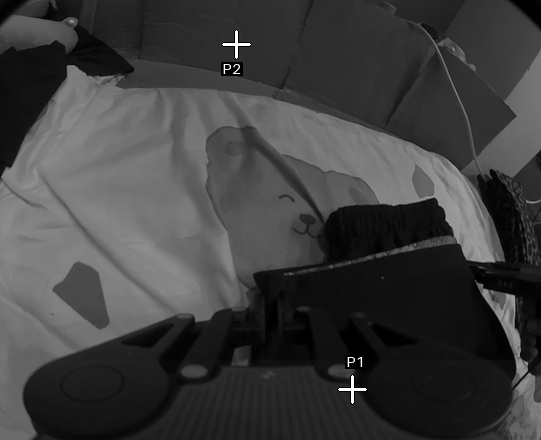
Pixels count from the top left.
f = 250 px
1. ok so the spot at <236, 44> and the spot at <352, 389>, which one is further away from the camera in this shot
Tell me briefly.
The spot at <236, 44> sits farther back.
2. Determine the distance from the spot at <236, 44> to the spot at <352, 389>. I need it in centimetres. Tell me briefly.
About 44.3 cm, straight-line.
